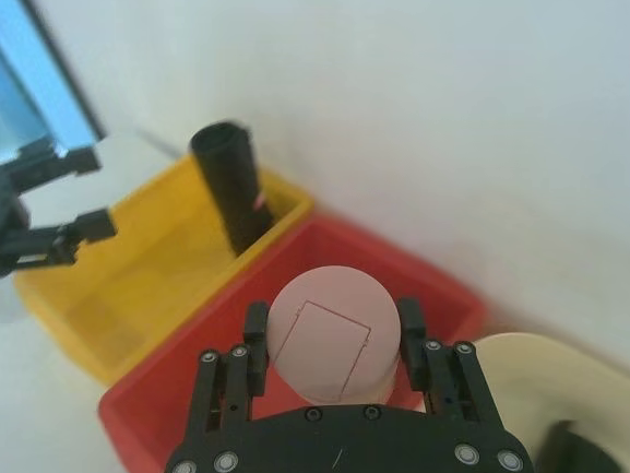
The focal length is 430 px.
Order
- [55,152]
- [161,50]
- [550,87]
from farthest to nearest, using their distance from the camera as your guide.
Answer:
[161,50] > [55,152] > [550,87]

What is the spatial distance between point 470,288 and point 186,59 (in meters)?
0.355

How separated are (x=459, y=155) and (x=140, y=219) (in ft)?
1.132

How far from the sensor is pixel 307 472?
99 mm

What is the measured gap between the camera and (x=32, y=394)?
0.388 metres

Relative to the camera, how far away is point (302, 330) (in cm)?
16.1

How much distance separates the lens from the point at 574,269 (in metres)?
0.261

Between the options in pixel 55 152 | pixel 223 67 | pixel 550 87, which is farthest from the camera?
pixel 223 67

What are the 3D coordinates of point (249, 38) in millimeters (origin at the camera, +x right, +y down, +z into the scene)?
(-54, -162, 350)

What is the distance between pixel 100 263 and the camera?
1.484 feet

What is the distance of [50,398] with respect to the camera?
15.08 inches

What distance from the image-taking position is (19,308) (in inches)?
17.86

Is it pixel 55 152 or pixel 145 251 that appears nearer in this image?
pixel 55 152

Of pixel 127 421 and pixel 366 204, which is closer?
pixel 127 421

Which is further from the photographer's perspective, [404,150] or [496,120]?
[404,150]

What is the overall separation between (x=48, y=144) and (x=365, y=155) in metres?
0.223

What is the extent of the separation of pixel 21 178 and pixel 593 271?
1.179ft

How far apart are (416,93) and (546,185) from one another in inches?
3.72

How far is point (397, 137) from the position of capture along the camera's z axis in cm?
30.0

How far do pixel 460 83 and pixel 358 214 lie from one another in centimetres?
16.7

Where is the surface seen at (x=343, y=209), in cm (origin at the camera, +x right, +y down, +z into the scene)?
(2.6, -2.5, 39.9)

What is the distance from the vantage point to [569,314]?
0.285 metres

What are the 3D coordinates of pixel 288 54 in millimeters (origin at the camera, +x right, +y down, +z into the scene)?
(-20, -140, 329)
